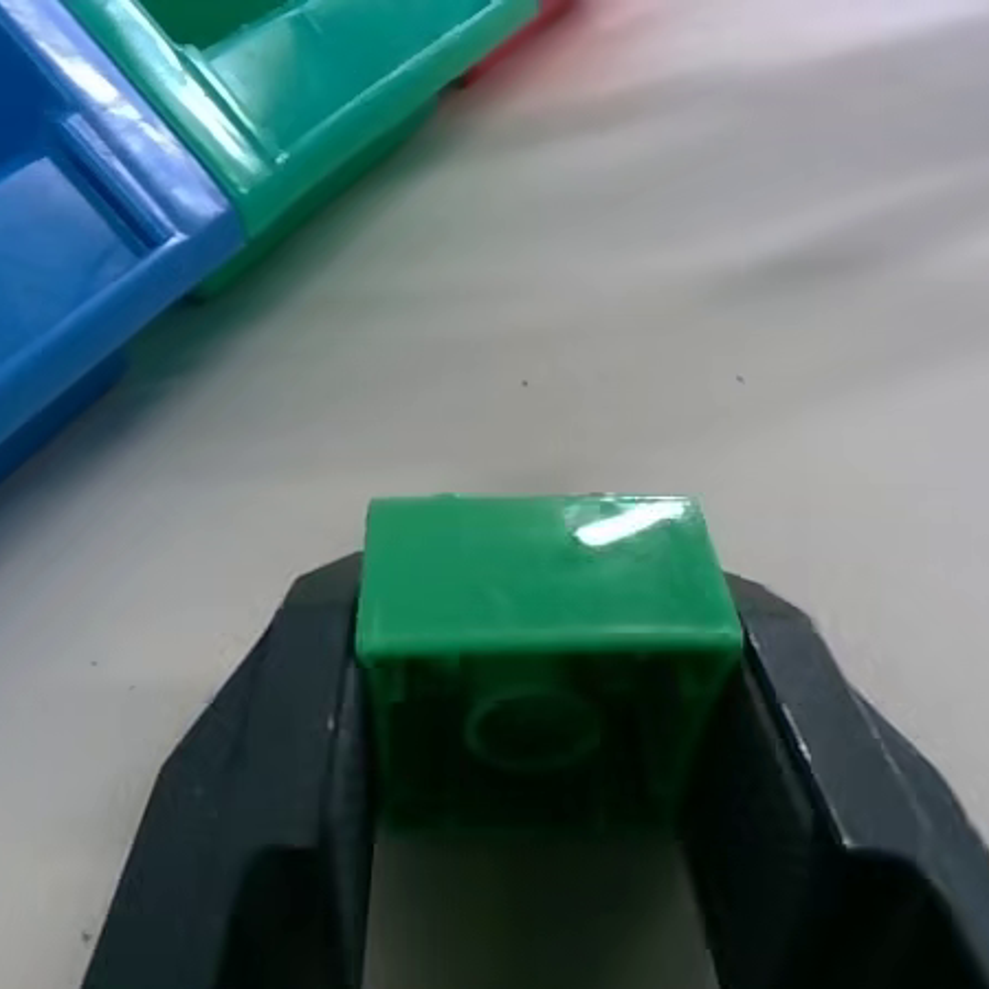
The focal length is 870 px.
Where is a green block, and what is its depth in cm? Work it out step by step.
Location: (550, 642)
Endpoints: (361, 662), (737, 662)
Apparent size = 737 - 361 = 376 px
Real size ≈ 3.1 cm
Distance from the camera = focal length · real size / apparent size = 870 · 3.1 / 376 = 7.2 cm
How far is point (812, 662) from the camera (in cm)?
7.3
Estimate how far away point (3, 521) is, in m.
0.143
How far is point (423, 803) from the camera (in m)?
0.086
